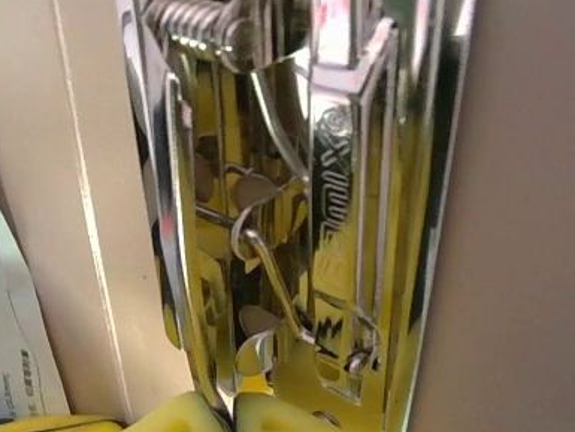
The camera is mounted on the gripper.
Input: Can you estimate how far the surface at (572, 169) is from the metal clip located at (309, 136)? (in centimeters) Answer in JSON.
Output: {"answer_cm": 2.5}
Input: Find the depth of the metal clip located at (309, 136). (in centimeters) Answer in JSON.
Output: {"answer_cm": 6.4}
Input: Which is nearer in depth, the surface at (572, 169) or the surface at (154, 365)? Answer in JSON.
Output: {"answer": "surface at (572, 169)"}
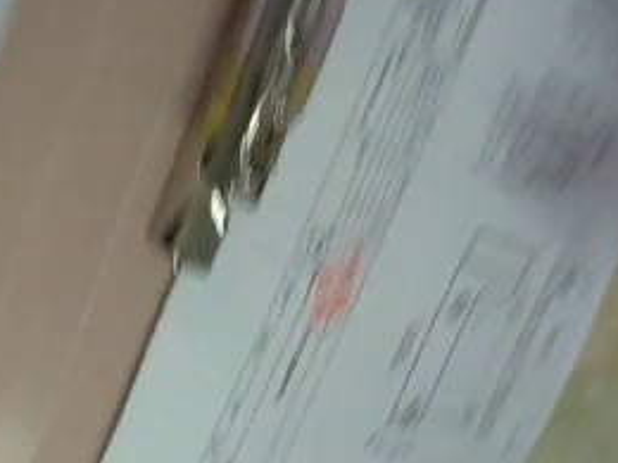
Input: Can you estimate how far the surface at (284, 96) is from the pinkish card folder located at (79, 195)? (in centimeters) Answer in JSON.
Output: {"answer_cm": 5.3}
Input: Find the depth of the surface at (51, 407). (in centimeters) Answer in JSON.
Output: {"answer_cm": 19.2}
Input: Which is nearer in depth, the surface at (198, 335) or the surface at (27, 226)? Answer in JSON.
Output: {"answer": "surface at (27, 226)"}
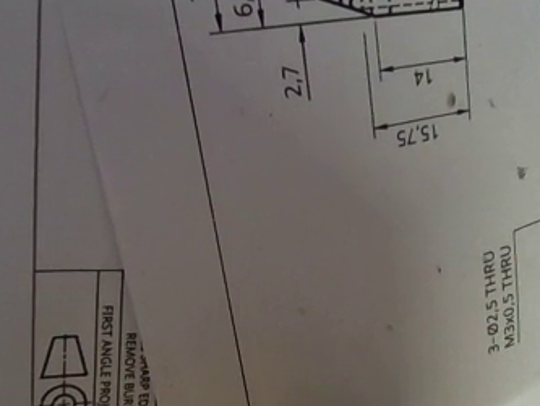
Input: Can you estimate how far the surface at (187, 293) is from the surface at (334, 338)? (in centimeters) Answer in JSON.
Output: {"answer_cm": 2.1}
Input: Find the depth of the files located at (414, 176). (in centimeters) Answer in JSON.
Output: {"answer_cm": 8.4}
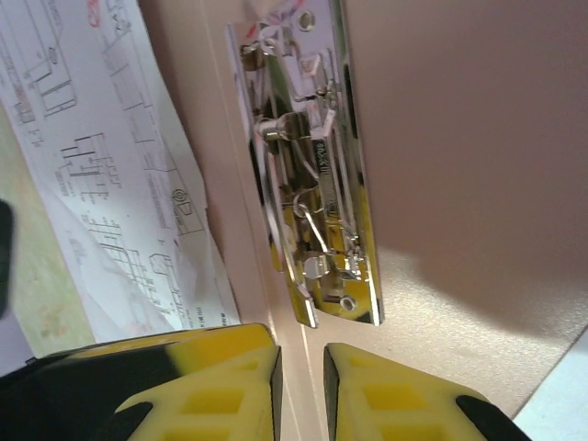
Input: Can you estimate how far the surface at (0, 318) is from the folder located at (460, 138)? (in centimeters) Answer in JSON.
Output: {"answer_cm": 16.4}
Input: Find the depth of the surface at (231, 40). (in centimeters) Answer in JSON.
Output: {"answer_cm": 11.0}
